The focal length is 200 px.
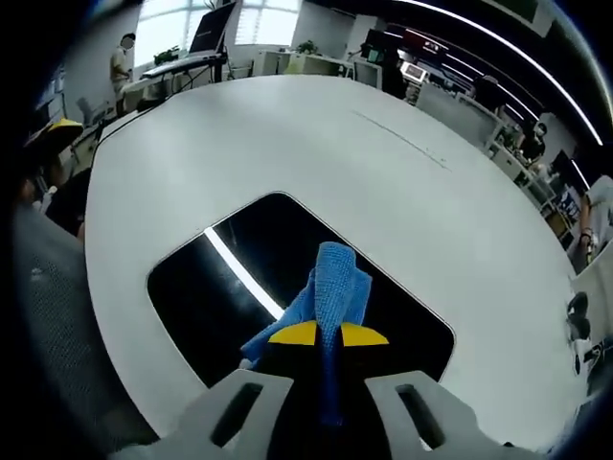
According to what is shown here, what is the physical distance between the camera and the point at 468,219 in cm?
25.6

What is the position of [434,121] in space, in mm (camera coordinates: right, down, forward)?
(524, -499, 698)

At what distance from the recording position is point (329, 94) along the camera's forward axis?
53.0cm

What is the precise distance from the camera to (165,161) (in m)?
0.206

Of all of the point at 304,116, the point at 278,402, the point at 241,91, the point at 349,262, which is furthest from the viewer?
the point at 241,91

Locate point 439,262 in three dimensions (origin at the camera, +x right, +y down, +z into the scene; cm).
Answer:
(13.1, 3.3, 18.9)

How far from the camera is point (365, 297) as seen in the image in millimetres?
129

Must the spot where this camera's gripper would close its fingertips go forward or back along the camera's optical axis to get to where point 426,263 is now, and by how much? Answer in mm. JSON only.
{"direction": "forward", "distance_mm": 57}

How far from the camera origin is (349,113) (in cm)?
42.4

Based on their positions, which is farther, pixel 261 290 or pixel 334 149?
pixel 334 149

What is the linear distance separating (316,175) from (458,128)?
113.0 cm

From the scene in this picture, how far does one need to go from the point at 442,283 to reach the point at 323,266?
13.4 cm

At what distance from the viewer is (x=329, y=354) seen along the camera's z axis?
8.7 cm

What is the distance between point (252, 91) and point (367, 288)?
574mm

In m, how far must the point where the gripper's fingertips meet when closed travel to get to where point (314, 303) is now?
0.023

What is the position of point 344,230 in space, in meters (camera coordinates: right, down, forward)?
(0.025, -0.001, 0.188)

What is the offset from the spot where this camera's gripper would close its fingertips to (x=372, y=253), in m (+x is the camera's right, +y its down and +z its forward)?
(0.038, -0.036, 0.051)

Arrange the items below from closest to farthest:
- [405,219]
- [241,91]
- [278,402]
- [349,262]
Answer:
1. [278,402]
2. [349,262]
3. [405,219]
4. [241,91]

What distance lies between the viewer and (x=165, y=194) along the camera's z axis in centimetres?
17.3

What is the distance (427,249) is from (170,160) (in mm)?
340

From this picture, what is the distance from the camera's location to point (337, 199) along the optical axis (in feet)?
0.701

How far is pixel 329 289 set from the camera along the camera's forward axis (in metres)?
0.113

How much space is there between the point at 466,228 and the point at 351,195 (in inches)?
7.39

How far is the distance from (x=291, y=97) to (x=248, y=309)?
51.0 cm

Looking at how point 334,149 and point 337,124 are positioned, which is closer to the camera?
point 334,149

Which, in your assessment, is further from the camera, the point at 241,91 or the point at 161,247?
the point at 241,91

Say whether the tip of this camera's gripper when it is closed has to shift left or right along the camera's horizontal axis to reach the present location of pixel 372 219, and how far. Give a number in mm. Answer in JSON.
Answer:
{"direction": "right", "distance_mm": 45}
